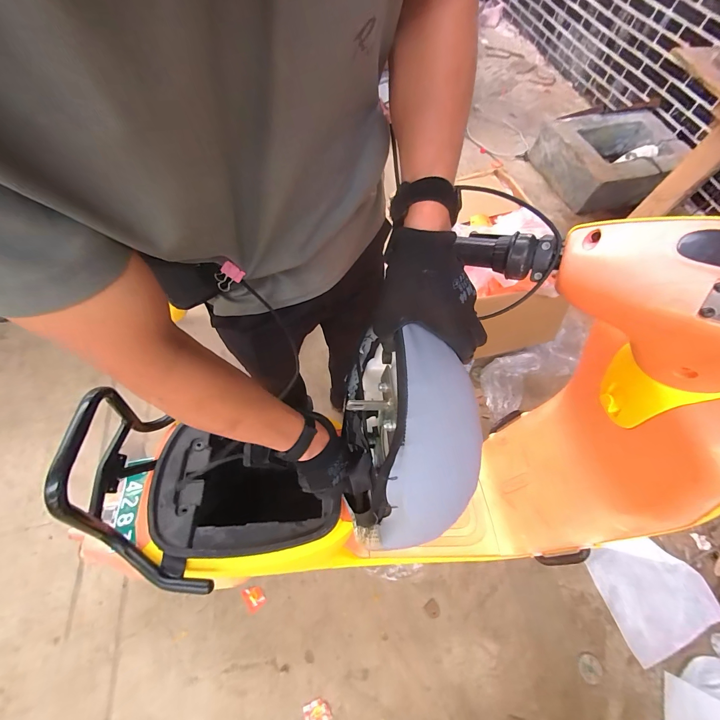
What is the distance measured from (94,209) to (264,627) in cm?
116.5

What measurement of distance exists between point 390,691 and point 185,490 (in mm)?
887

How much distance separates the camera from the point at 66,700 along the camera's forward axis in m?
0.862

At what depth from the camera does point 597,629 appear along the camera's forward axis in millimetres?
965

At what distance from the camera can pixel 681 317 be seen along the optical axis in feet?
0.937

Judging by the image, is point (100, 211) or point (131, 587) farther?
point (131, 587)

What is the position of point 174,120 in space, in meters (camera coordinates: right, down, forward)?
(-0.101, -0.130, 0.174)

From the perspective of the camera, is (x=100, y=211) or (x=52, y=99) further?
(x=100, y=211)

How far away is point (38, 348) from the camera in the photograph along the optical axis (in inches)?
46.67

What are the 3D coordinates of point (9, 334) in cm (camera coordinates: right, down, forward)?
(-141.7, -10.4, 129.6)

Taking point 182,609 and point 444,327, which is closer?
point 444,327

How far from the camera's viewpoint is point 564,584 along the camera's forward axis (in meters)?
1.037

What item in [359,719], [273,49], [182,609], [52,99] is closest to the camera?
[52,99]

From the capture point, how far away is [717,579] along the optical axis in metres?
1.036

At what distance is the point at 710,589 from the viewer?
3.349ft

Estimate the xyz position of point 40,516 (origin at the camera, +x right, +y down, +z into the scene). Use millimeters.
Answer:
(-1088, 532, 1090)

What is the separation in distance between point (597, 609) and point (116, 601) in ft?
4.841

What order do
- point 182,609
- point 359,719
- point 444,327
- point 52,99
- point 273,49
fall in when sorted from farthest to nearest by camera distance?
point 182,609 > point 359,719 > point 444,327 > point 273,49 > point 52,99

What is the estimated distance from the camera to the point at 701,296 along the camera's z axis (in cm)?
27.8

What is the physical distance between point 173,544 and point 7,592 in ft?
3.389

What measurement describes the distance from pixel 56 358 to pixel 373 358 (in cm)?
134.3

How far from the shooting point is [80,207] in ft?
0.607

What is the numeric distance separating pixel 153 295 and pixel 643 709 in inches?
60.48
